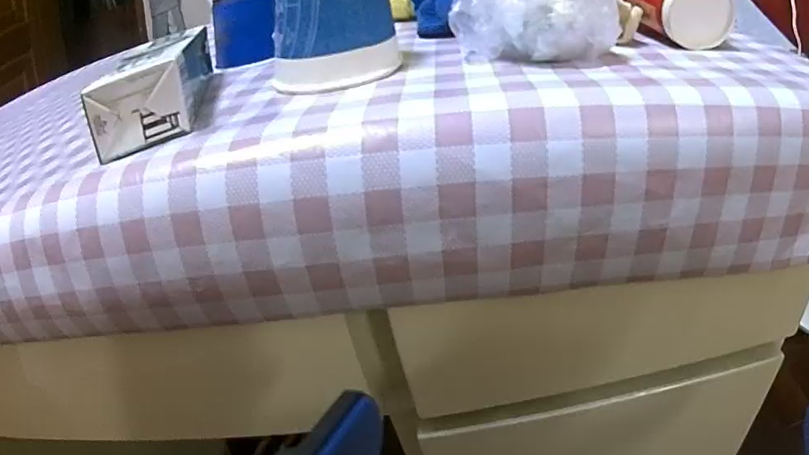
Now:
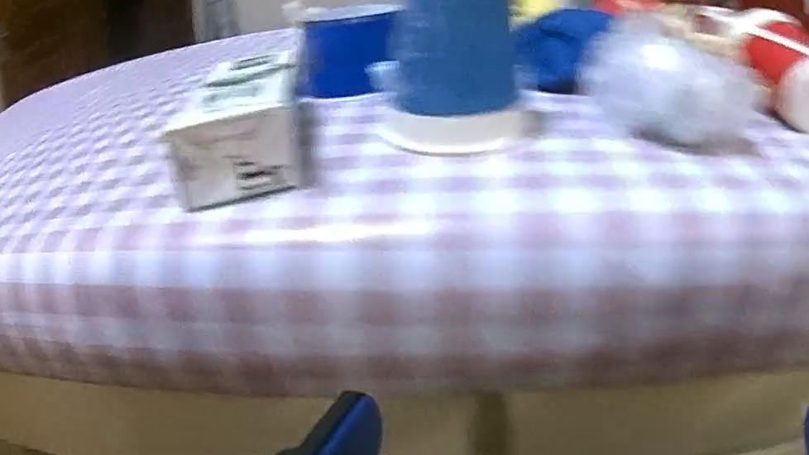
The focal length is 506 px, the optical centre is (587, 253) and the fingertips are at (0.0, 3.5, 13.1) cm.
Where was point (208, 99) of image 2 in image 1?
[120, 67]
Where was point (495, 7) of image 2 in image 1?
out of view
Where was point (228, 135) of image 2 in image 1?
[131, 92]
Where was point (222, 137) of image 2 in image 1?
[127, 94]
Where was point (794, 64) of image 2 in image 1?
out of view
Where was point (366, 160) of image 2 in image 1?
[253, 105]
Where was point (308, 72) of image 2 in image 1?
[218, 46]
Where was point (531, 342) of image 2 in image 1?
[388, 247]
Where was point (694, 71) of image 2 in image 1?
out of view
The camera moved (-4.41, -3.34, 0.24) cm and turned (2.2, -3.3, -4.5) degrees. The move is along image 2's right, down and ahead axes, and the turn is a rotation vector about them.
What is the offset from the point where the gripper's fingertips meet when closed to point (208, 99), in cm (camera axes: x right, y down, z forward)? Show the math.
Match in image 1: (120, 67)
Lens distortion: too large to triangulate
Depth ≈ 16.9 cm
Right of the camera ≈ -16.7 cm
Down from the camera ≈ -6.8 cm
From the fingertips = (right, down, depth) - fingertips = (-16.7, -6.8, 16.9) - (0.0, 3.5, 13.1) = (-16.7, -10.3, 3.8) cm
Between the fingers? no
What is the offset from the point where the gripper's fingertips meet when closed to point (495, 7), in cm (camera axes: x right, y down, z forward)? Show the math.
Match in image 1: out of view, so can't triangulate
Depth ≈ 19.4 cm
Right of the camera ≈ -3.9 cm
Down from the camera ≈ -10.4 cm
From the fingertips = (right, down, depth) - fingertips = (-3.9, -10.4, 19.4) - (0.0, 3.5, 13.1) = (-3.9, -13.9, 6.3) cm
Between the fingers? no
